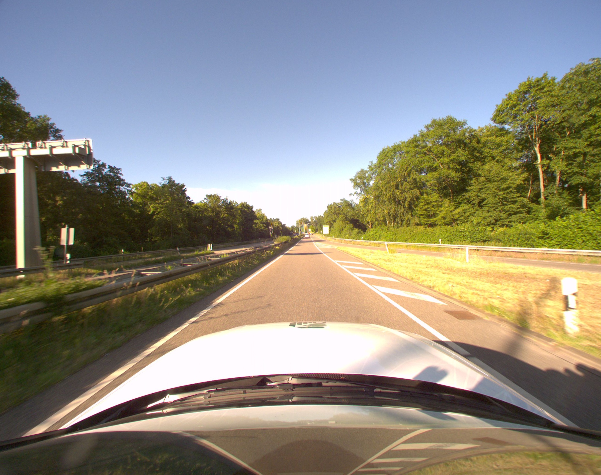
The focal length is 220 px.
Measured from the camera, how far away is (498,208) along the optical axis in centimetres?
3093

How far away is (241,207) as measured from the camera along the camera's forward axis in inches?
2807

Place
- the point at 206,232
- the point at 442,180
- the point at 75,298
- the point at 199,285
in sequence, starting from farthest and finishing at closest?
1. the point at 206,232
2. the point at 442,180
3. the point at 199,285
4. the point at 75,298

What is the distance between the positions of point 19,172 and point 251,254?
39.8 feet

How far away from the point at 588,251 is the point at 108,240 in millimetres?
45015

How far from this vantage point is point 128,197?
45896mm

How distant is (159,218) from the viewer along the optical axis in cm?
4417

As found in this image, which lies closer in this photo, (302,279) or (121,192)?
(302,279)

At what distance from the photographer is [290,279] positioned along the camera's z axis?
318 inches

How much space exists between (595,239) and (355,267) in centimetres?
1747

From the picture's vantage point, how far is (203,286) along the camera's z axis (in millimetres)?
6927

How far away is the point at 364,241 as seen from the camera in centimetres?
3731

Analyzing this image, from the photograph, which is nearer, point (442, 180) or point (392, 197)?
point (392, 197)

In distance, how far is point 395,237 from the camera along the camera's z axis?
32.7 m

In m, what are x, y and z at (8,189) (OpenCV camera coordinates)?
(-32.88, -5.06, 24.93)

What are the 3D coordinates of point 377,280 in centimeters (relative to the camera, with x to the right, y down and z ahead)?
(253, 151, 786)

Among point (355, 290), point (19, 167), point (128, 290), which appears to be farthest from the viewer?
point (19, 167)

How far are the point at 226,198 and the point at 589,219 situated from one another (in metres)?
65.2

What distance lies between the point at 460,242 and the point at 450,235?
7.11ft

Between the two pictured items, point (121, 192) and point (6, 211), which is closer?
point (6, 211)

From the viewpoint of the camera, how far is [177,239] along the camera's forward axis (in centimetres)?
3733

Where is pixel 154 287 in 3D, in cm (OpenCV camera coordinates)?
(-400, 135, 597)

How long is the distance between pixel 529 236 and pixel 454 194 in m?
24.1
